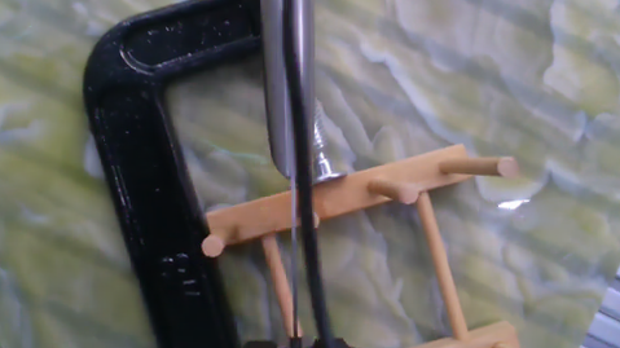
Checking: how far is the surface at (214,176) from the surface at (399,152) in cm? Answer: The direct distance between the surface at (214,176) and the surface at (399,152) works out to 11.4 cm.
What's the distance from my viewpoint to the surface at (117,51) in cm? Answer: Judging by eye, the surface at (117,51) is 34.0 cm from the camera.
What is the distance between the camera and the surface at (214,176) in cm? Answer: From the lens, the surface at (214,176) is about 35.7 cm away.
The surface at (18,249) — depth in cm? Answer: Looking through the camera, the surface at (18,249) is about 35.4 cm away.
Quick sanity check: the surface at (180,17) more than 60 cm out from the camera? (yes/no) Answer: no
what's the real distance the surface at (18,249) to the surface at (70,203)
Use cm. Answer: As the crow flies, the surface at (18,249) to the surface at (70,203) is 4.2 cm.
